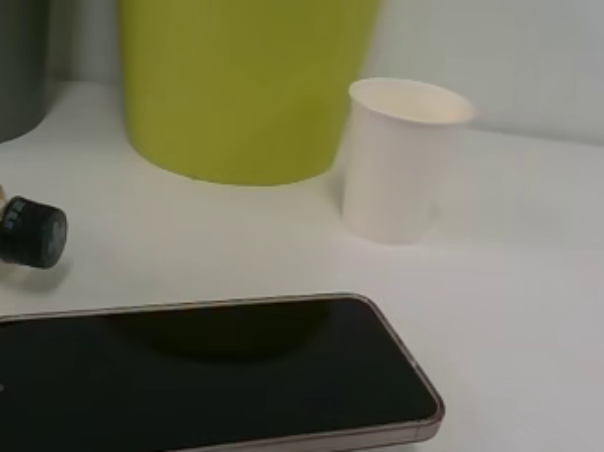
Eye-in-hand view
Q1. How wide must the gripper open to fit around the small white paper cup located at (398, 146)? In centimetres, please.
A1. roughly 6 cm

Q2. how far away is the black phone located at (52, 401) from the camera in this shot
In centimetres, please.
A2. 24 cm from the camera.

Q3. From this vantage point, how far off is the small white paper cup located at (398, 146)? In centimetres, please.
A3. I'd say 39 cm.

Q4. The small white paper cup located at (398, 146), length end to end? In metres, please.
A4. It measures roughly 0.10 m.

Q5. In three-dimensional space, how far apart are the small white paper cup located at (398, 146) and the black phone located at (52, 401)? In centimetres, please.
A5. About 24 cm, straight-line.

